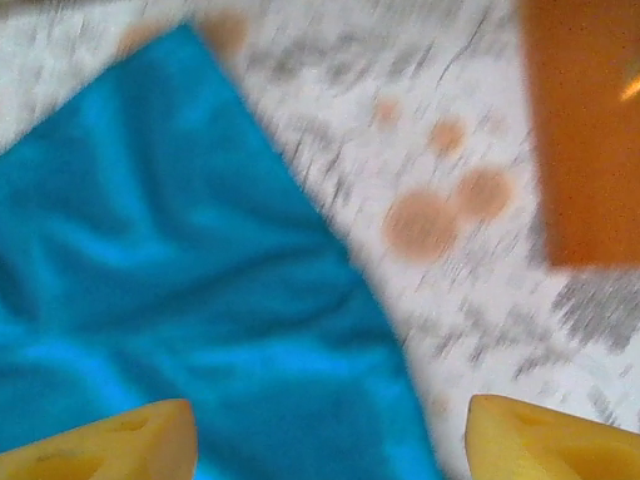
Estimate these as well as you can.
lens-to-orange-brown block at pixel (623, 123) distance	10.3 in
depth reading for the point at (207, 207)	10.3 in
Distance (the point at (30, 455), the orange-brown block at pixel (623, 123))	11.7 in
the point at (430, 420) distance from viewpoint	9.9 in
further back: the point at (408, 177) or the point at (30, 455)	the point at (408, 177)
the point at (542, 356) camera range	10.1 in
